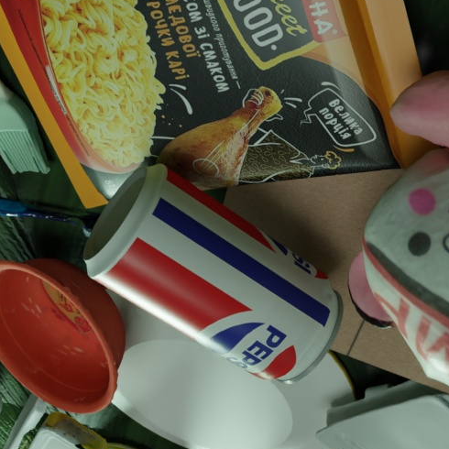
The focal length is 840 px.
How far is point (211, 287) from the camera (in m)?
0.423
